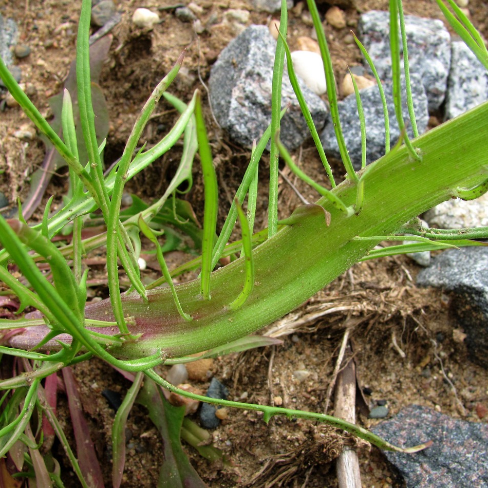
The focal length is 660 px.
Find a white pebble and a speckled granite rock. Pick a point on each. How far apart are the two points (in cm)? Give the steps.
White pebble: at (310, 70), depth: about 22.0 cm
Speckled granite rock: at (255, 92), depth: about 20.1 cm
Gap across the image: about 2.1 cm
Depth gap = 22.0 - 20.1 = 1.9 cm
Distance = sqrt(gap across the image^2 + depth gap^2) = sqrt(2.1^2 + 1.9^2) = 2.8 cm
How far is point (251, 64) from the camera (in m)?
0.20
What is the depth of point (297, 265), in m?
0.14
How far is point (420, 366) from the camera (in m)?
0.19
